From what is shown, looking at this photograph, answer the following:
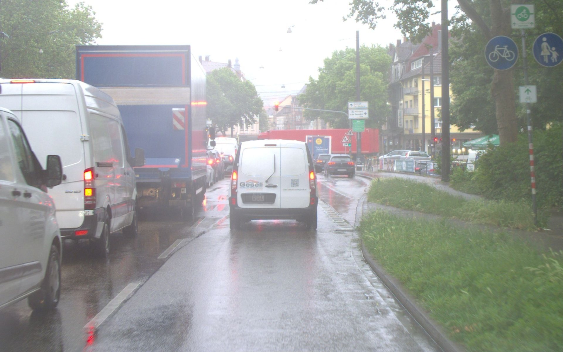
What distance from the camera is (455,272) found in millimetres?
10188

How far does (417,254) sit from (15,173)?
5644 millimetres

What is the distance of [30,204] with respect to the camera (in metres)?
8.45

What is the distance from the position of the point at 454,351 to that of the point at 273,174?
38.7 ft

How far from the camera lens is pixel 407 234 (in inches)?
554

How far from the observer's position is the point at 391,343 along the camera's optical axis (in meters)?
8.30

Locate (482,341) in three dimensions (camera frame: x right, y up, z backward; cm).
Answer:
(146, -121, -724)

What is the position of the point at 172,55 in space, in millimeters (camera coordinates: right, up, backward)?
(-2378, 2568, -22260)

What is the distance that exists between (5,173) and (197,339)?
14682 millimetres

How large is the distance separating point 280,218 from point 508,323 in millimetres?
12018

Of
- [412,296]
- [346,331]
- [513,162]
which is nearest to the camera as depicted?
[346,331]

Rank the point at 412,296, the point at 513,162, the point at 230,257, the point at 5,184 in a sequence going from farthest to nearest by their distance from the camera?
1. the point at 513,162
2. the point at 230,257
3. the point at 412,296
4. the point at 5,184

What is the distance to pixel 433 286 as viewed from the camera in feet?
32.8

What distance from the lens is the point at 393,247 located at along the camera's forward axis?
1393 centimetres

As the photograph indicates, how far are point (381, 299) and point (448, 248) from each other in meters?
1.48

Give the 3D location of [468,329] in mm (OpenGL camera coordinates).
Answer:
(1439, -1193, -7666)

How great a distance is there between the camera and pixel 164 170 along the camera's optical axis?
22.2 meters

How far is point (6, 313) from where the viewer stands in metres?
7.95

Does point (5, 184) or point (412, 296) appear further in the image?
point (412, 296)

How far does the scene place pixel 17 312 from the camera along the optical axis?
374 inches

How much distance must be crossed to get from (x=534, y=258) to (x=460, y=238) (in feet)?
9.24

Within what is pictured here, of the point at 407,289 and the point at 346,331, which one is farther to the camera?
the point at 407,289

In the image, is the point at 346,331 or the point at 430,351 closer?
the point at 430,351
